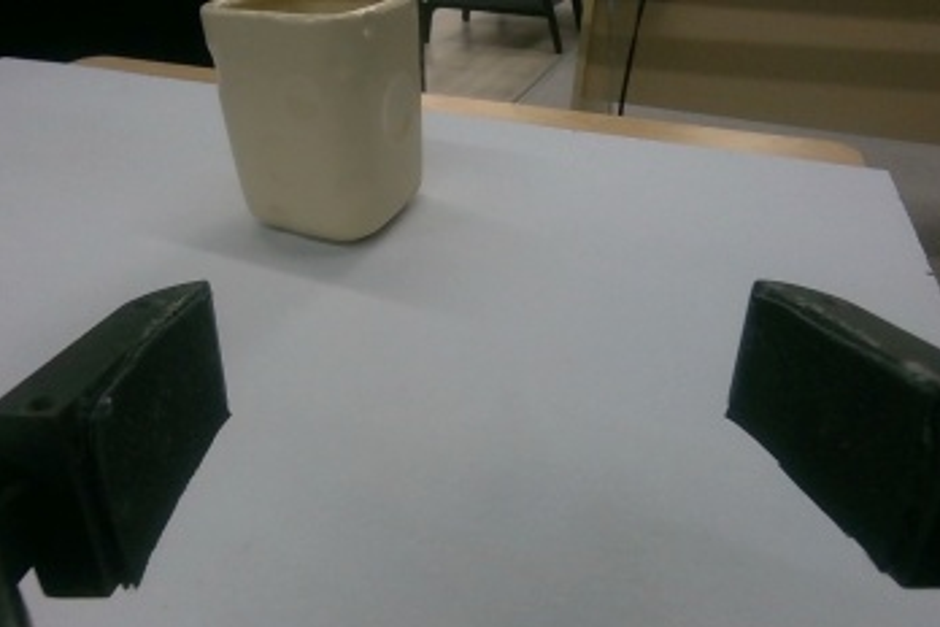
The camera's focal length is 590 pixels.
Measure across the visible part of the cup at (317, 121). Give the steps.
True size: about 9.6 cm
Edge pixels: (225, 121), (420, 121)
Apparent size = 420 - 225 = 195 px
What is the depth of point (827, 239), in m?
0.30
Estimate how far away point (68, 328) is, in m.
0.26
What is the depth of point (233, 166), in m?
0.39
